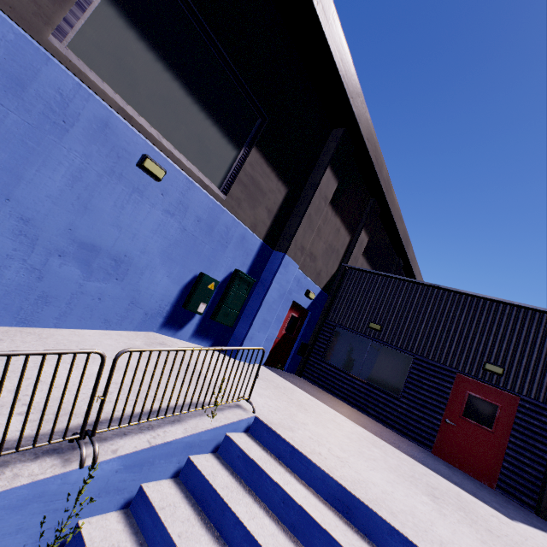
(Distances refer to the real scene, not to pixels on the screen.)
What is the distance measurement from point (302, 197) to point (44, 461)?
8519 millimetres

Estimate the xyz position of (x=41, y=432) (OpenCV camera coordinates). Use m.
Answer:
(-2.23, 1.53, 2.63)

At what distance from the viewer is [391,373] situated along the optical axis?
9.50 metres

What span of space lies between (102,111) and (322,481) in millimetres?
6614

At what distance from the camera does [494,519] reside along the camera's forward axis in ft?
15.3

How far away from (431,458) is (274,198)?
8420 millimetres

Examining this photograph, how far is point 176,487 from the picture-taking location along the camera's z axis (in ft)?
10.1

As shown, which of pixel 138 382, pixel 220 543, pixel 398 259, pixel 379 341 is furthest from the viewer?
pixel 398 259

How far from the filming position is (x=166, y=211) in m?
6.01

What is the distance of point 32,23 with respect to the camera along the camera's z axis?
3953 millimetres

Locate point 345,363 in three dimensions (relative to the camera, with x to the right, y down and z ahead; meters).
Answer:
(2.76, 3.45, 10.47)

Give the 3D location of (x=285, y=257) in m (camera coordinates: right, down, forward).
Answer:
(0.36, -0.50, 8.60)

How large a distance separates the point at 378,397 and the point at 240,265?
256 inches

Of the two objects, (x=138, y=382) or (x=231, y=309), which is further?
(x=231, y=309)

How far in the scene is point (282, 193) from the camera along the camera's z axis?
28.2ft

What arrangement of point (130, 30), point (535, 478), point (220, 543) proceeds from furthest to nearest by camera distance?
point (535, 478)
point (130, 30)
point (220, 543)

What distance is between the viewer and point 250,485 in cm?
327

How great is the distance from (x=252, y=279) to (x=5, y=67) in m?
6.13

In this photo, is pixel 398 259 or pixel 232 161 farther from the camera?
pixel 398 259

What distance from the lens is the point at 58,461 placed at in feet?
7.82

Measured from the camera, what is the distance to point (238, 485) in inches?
126

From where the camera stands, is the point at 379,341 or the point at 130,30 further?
the point at 379,341

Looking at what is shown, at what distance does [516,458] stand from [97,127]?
12104mm
